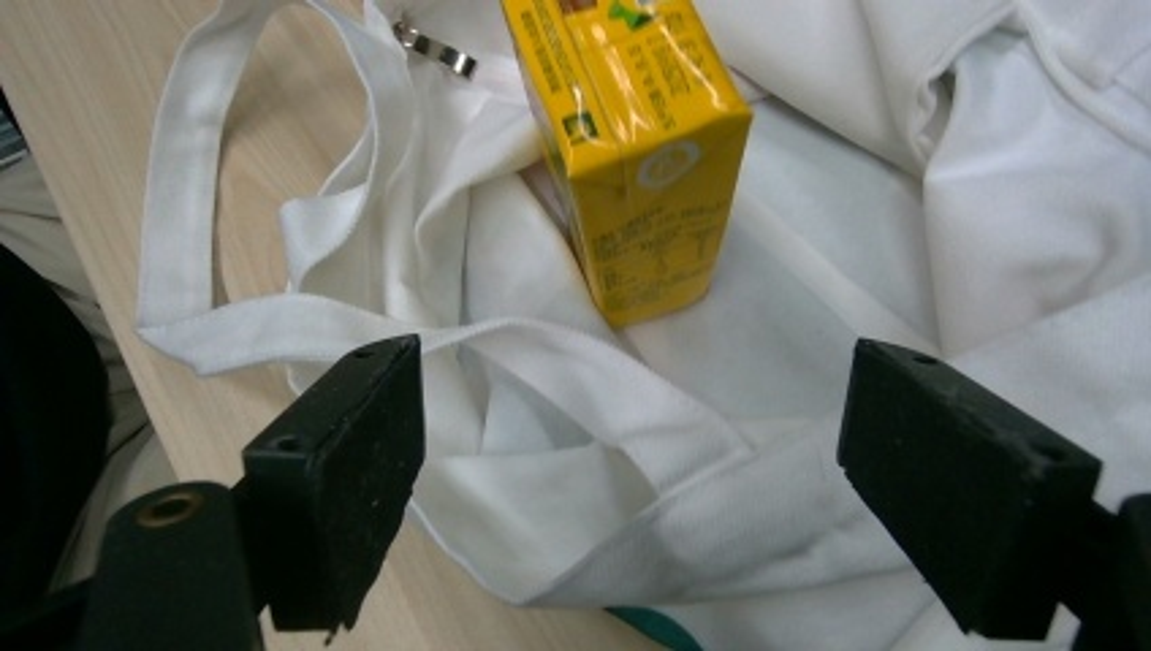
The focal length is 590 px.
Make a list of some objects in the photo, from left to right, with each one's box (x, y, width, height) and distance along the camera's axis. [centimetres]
1. white tote bag: [138, 0, 1013, 651], 13.4 cm
2. yellow juice carton: [502, 0, 250, 326], 12.0 cm

